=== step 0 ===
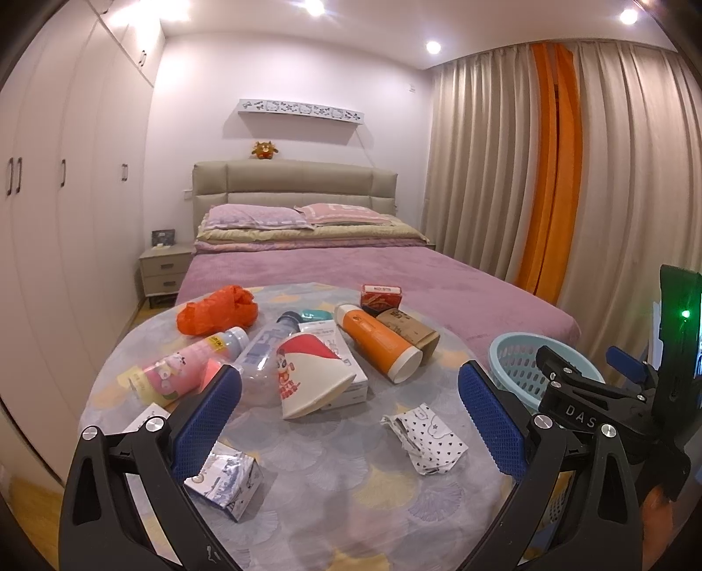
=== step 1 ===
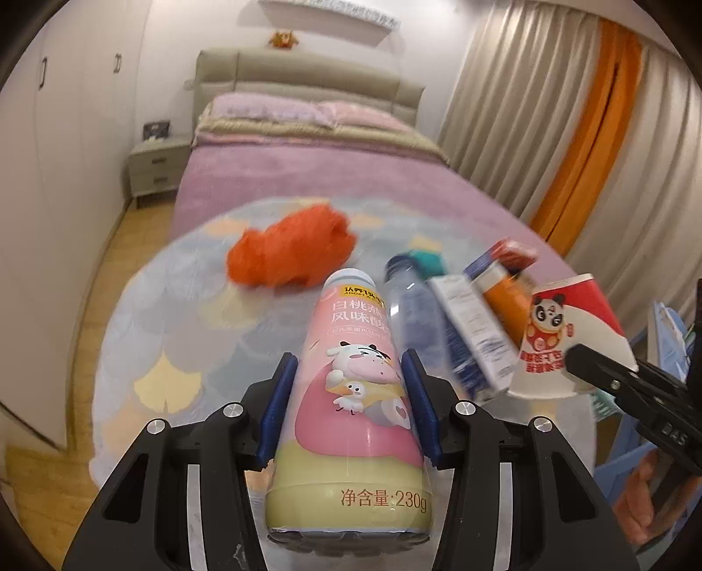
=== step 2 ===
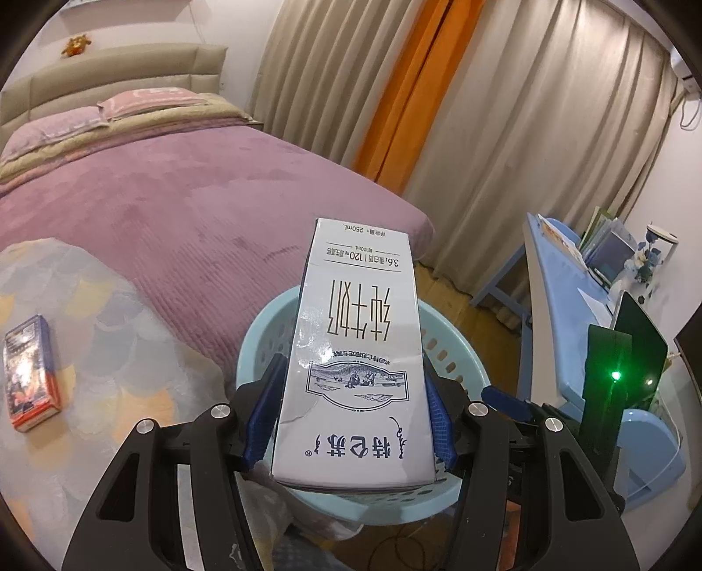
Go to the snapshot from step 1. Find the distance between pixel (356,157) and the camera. around 1.4 meters
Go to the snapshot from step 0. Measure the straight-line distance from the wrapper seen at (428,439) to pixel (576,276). around 1.9 meters
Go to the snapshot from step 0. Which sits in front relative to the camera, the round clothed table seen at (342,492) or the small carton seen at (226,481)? the small carton
